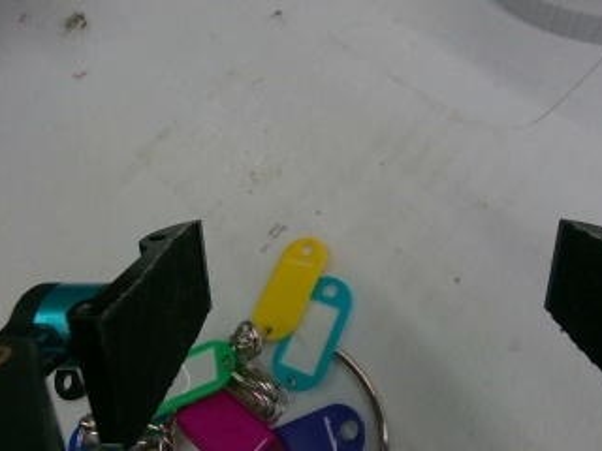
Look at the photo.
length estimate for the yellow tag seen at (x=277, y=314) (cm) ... 4.6
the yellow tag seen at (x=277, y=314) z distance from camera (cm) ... 16.6
